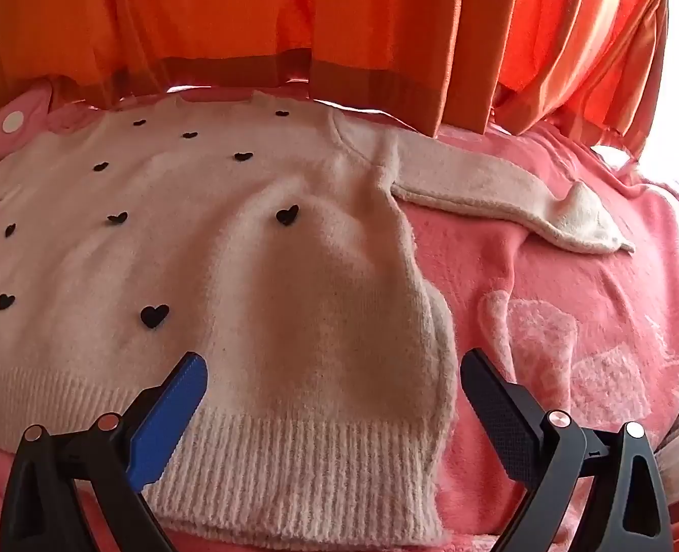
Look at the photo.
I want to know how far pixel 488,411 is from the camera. around 8.2 centimeters
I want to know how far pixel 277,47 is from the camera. around 39.0 centimeters
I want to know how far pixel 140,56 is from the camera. around 34.9 centimeters
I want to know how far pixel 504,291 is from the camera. around 20.1 centimeters
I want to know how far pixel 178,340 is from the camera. around 16.2 centimeters
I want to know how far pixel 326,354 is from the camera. around 15.9 centimeters
